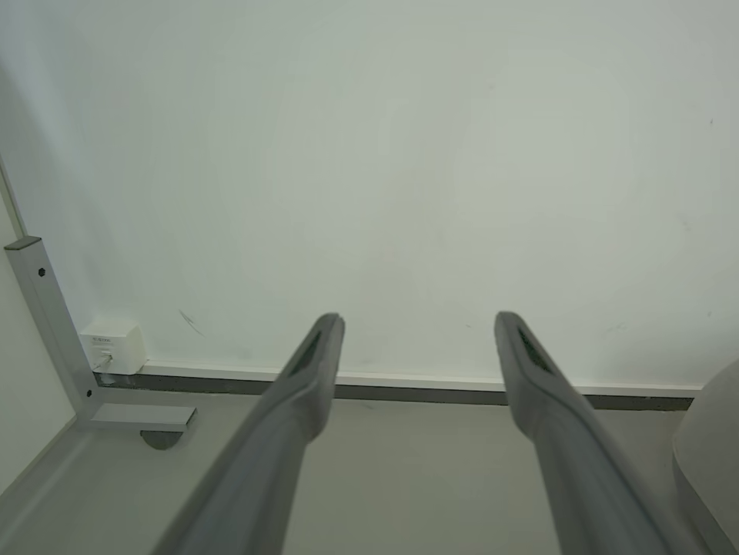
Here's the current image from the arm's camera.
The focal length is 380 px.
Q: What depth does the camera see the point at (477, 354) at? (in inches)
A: 29.3
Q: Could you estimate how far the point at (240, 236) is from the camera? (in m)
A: 0.679
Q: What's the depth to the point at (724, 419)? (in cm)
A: 45.3
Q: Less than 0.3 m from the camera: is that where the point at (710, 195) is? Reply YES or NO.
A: NO
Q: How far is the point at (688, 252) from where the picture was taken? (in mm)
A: 619
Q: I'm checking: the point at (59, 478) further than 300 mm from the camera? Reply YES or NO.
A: YES
